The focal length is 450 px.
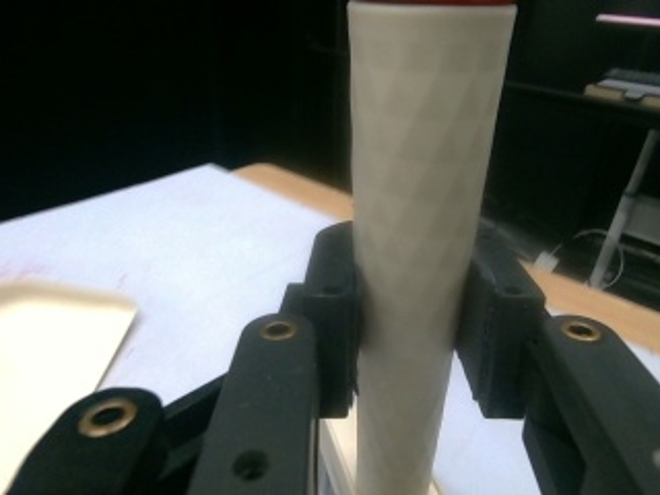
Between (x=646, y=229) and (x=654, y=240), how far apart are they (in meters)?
0.04

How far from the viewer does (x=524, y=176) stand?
176.3 centimetres

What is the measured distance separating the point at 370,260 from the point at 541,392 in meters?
0.04

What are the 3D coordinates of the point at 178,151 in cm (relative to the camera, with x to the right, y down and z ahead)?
(-43.1, -27.5, 132.3)

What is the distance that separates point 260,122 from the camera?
5.290 feet

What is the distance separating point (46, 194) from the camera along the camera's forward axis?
104.3cm

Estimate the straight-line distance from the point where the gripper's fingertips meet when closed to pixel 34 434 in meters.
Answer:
0.28

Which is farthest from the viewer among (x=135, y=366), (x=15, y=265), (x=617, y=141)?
(x=617, y=141)

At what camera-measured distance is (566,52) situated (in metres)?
1.60

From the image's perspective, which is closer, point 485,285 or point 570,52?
point 485,285

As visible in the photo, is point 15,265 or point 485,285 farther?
point 15,265

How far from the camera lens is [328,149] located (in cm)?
181.0

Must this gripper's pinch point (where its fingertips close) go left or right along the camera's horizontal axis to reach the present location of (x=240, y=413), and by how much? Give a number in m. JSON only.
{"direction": "left", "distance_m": 0.029}

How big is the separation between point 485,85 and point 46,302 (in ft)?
1.40

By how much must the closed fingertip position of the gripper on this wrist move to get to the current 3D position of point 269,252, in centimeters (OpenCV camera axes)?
(-8.0, -0.1, 36.0)

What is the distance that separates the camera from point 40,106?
98.5 centimetres

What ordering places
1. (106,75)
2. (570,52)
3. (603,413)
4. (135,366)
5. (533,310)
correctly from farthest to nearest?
(570,52)
(106,75)
(135,366)
(533,310)
(603,413)

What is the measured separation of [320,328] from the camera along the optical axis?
0.08m

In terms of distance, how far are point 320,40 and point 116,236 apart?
1387 mm

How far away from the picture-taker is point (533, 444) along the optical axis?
7.2 centimetres

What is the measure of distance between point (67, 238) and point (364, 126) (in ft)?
1.63

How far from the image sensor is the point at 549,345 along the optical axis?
6.6cm

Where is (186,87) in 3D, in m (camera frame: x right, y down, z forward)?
(-0.400, -0.451, 1.296)

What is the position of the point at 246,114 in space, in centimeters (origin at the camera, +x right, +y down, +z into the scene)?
(-27.7, -44.9, 153.8)

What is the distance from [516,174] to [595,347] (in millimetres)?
1916

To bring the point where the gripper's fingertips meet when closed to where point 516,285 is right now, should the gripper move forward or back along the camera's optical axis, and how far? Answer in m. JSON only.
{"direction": "back", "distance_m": 0.036}

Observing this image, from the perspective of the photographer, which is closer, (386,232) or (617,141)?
(386,232)
